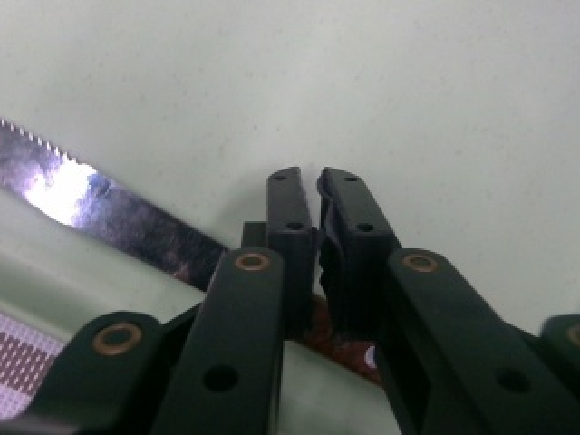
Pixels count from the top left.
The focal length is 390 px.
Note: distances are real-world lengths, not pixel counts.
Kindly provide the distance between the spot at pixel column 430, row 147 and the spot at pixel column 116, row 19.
Around 10 cm.

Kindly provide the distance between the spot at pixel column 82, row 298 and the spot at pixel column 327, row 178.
Around 7 cm.

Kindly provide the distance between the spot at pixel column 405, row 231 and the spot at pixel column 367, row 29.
Around 6 cm.

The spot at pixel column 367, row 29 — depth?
Estimated at 12 cm.

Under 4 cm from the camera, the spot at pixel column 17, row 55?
Nope

